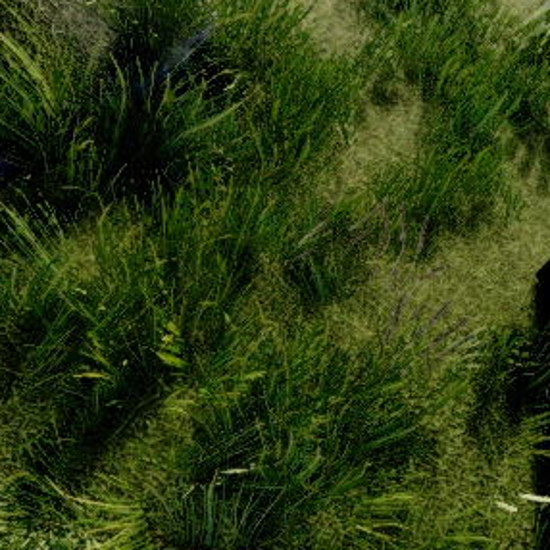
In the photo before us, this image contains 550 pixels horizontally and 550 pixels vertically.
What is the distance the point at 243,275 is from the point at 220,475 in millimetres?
1250

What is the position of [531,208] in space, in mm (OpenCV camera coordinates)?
(2067, -506, 4832)

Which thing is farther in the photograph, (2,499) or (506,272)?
(506,272)

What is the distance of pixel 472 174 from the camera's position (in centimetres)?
458

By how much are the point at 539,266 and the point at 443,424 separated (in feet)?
5.44

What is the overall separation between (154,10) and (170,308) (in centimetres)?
190

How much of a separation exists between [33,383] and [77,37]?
2.24 metres

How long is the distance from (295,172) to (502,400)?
1.97 metres

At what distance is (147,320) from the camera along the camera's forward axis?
126 inches

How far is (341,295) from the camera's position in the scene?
3.77 metres

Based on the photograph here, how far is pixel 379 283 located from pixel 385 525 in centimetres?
166

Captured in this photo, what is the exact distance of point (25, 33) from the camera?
399 cm

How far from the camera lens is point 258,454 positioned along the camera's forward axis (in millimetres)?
2812

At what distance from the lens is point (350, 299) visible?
383 centimetres

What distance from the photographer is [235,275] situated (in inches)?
146

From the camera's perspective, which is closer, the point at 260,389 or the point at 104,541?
the point at 104,541

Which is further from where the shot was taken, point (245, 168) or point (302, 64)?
point (302, 64)

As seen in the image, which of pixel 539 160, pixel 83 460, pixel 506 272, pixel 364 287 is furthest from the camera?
pixel 539 160

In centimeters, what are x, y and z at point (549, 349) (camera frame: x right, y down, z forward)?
(185, 51, 391)

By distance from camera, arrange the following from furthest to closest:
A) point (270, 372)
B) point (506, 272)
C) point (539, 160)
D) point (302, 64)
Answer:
1. point (539, 160)
2. point (302, 64)
3. point (506, 272)
4. point (270, 372)

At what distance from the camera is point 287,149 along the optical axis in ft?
13.1

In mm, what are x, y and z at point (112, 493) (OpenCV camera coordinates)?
(-730, 1012, 2795)

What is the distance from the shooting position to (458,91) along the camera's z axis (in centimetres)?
513
